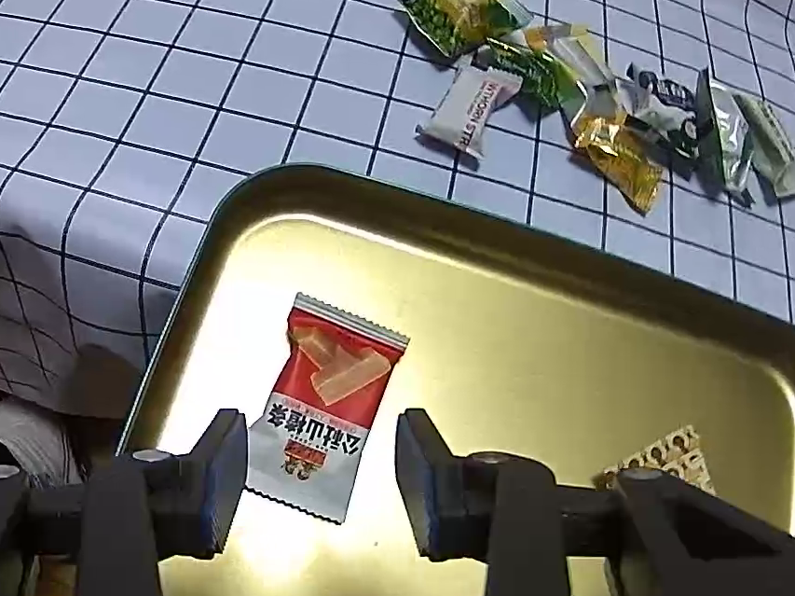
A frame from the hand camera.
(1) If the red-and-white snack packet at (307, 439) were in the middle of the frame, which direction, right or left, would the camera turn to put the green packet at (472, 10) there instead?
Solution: Right.
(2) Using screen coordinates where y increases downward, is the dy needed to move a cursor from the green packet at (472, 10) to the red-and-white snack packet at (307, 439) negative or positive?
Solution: Positive.
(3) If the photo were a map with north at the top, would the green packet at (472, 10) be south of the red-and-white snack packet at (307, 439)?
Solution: No.
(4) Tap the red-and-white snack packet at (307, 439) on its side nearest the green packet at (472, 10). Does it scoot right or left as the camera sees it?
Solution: Left.
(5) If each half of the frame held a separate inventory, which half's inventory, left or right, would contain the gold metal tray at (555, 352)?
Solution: Right.
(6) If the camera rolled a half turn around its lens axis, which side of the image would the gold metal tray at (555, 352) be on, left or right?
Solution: Left.
